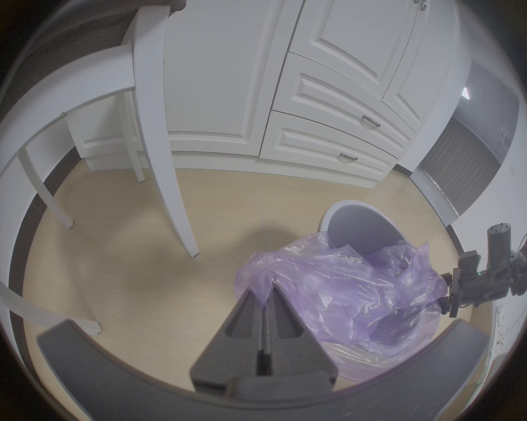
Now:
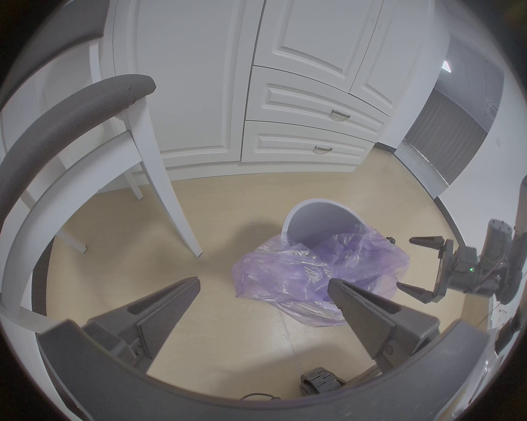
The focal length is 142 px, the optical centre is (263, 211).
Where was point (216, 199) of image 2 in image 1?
[225, 194]
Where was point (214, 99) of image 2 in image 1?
[241, 80]
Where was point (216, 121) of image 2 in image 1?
[239, 105]
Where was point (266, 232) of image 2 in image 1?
[280, 239]
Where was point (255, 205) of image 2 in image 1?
[269, 207]
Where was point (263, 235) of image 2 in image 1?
[275, 242]
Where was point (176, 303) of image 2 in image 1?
on the gripper
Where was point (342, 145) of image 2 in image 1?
[367, 157]
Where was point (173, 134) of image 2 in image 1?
[190, 113]
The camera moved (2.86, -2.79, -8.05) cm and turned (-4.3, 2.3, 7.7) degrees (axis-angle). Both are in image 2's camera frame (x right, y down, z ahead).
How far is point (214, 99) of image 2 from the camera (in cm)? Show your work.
Same point in image 1: (241, 80)
Lens distortion: too large to triangulate
Depth by eye ≈ 35.5 cm
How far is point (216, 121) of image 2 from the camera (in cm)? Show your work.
Same point in image 1: (239, 105)
Lens distortion: too large to triangulate
Depth by eye ≈ 41.6 cm
